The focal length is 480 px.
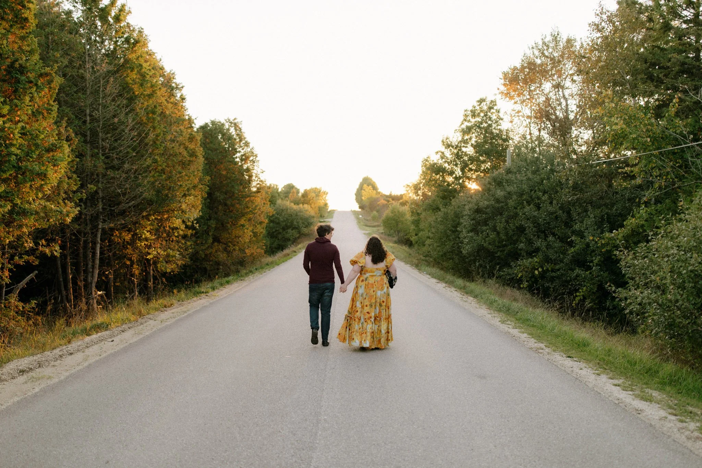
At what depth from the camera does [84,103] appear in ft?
48.6

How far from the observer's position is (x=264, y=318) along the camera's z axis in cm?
1087

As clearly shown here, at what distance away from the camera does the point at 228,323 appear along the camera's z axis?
1038 cm

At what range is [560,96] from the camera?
31906mm

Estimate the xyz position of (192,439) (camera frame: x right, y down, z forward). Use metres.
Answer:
(-1.40, 1.82, 4.27)

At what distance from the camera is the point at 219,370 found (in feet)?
21.5

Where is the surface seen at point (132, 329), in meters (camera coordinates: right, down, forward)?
(-4.56, 1.98, 10.07)

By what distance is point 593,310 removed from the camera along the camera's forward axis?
18453 millimetres

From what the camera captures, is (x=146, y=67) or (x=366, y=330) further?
(x=146, y=67)

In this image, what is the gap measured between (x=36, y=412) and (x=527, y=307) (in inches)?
466

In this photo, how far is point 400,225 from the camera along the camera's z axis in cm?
6053

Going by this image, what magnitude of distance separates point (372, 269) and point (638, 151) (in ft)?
37.4

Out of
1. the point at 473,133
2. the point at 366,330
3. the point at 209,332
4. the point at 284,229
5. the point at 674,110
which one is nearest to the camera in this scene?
the point at 366,330

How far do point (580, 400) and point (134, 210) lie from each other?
1566cm

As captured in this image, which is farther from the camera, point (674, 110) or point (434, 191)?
point (434, 191)

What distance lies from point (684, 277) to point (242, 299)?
11.1 m

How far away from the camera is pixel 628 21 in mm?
18656

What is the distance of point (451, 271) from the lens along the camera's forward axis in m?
28.0

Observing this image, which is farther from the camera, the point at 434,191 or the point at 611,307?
the point at 434,191

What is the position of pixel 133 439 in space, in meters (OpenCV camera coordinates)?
(-1.93, 1.82, 4.29)

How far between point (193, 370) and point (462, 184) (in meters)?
33.2

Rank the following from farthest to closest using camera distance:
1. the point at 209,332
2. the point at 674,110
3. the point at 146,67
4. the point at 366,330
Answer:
1. the point at 146,67
2. the point at 674,110
3. the point at 209,332
4. the point at 366,330

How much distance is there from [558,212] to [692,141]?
523 centimetres
